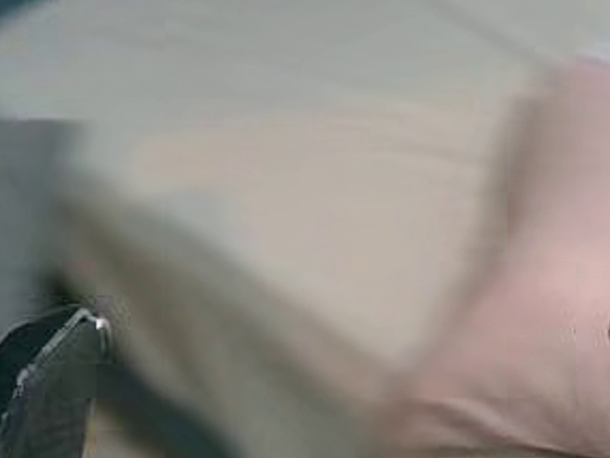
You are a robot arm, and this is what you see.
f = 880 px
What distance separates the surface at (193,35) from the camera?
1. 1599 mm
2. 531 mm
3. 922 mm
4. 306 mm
3
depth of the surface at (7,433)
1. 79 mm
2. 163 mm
1
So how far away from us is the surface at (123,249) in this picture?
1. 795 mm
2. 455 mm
1
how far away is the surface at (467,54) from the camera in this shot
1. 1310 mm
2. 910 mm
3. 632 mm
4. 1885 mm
2
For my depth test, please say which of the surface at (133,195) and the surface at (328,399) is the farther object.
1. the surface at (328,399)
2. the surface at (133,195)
2
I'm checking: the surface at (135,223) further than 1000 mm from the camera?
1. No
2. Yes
1
